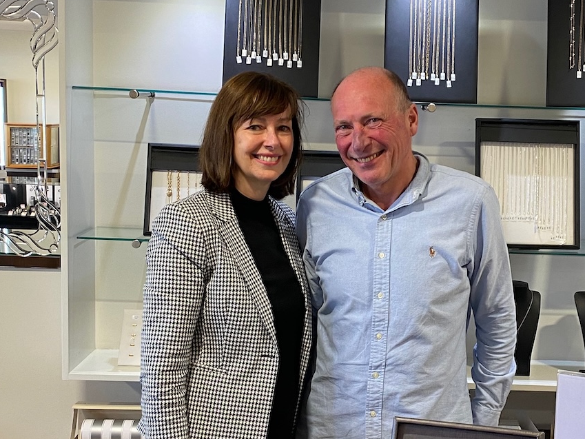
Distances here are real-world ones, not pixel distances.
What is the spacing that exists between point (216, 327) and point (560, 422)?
0.81 m

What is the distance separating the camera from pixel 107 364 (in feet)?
7.53

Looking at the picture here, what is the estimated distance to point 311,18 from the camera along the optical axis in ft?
7.22

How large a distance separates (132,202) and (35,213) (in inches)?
14.6

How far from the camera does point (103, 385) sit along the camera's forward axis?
253 cm

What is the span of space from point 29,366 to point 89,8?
1.32 m

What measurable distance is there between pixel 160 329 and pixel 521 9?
173cm

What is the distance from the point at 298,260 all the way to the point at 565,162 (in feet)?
3.68

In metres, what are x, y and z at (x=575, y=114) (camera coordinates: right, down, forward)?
(0.97, -0.36, 2.36)

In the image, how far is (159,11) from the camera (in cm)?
240

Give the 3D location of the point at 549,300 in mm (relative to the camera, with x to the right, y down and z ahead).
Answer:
(930, 295, 2479)

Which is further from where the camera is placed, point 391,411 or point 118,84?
point 118,84

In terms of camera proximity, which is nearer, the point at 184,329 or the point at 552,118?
the point at 184,329

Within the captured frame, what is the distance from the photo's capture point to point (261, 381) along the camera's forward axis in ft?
4.95

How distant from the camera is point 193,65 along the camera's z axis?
2420 millimetres

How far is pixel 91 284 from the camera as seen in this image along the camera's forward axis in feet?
7.98

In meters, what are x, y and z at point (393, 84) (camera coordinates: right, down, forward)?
(0.23, -0.31, 1.61)

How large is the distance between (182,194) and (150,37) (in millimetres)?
570

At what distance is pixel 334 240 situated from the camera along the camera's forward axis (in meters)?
1.64

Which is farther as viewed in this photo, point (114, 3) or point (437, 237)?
point (114, 3)

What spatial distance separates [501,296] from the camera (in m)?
1.68
